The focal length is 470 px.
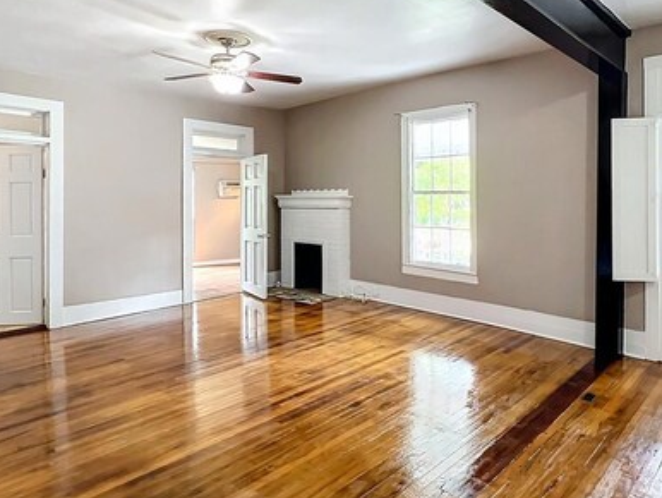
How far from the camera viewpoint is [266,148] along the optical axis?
23.5 feet

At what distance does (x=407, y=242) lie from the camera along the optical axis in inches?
224

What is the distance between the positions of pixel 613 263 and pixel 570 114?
1.40 metres

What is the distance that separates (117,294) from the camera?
19.4ft

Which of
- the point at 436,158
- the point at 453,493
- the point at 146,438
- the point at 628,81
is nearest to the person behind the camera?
the point at 453,493

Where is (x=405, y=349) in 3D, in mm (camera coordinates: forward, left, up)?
(4311, -692, -867)

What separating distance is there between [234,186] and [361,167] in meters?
4.73

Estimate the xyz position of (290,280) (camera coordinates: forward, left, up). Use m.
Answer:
(7.34, 0.56, -0.43)

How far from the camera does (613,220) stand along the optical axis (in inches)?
146

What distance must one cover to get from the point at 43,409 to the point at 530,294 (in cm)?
404

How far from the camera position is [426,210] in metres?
5.51

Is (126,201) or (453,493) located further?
(126,201)

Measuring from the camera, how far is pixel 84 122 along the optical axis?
5473mm

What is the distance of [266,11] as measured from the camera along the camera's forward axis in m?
3.25

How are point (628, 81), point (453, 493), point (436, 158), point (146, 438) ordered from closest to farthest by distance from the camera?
point (453, 493)
point (146, 438)
point (628, 81)
point (436, 158)

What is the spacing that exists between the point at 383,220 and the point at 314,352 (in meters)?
2.22

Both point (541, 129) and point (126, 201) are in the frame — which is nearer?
point (541, 129)

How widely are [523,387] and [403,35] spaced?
2.89 meters

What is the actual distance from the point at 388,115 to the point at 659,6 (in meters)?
3.15

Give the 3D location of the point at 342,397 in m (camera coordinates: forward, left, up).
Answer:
(3.39, -0.10, -0.99)

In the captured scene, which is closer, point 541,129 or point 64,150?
point 541,129

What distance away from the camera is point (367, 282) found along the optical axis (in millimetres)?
6256

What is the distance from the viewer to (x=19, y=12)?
3.39 m
